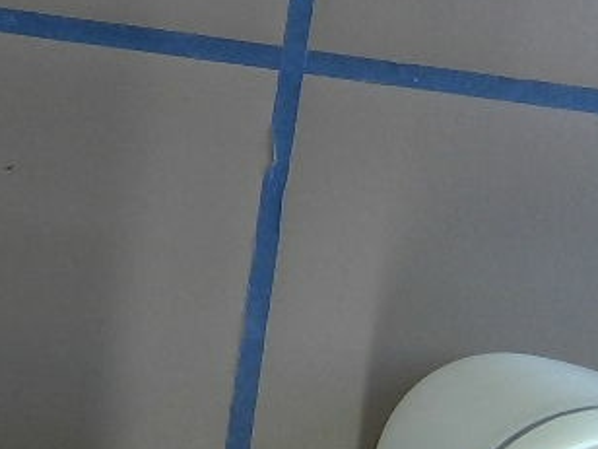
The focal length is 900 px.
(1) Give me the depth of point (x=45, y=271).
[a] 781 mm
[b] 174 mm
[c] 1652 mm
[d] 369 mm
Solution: d
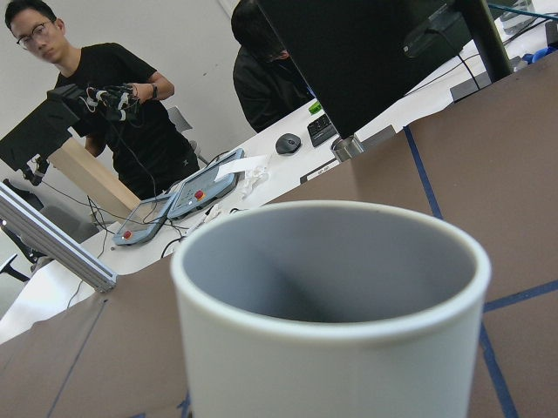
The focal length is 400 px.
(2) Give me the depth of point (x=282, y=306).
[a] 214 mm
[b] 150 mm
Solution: b
